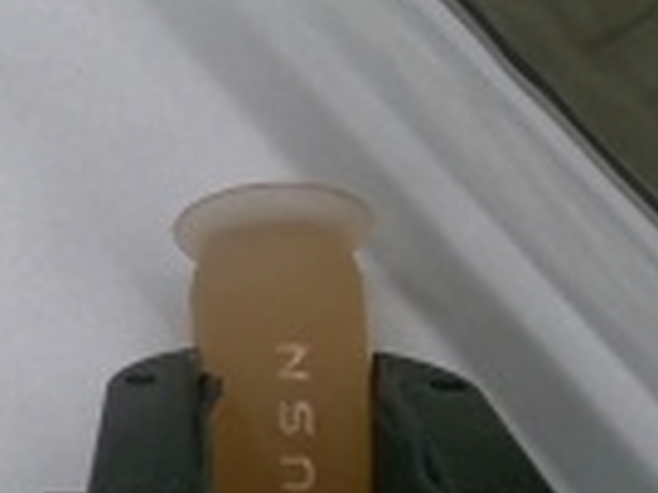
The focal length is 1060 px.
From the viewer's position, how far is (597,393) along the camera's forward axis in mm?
120

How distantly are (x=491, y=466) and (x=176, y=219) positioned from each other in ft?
0.186

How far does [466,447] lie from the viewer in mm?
79

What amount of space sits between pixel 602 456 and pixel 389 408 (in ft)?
0.134

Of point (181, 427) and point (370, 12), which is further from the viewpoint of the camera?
point (370, 12)

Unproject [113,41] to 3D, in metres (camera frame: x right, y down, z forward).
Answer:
(-0.027, -0.025, 0.131)

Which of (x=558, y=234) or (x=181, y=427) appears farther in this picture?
(x=558, y=234)

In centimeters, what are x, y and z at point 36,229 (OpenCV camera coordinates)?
(-3.4, -0.2, 11.8)

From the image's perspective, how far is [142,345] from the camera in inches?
4.51

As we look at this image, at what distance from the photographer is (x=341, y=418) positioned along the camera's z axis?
3.40 inches

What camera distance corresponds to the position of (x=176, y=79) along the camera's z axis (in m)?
0.130

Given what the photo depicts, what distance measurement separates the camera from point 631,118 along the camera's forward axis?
0.124 m

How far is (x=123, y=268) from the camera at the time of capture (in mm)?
118

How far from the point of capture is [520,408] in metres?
0.118

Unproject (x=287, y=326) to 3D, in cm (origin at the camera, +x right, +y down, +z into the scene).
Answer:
(-0.4, 0.7, 8.8)

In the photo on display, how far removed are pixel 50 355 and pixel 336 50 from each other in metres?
0.052

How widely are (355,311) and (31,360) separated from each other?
41mm

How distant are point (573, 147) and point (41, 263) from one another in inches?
2.56

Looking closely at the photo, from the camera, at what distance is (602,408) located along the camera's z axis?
0.393ft
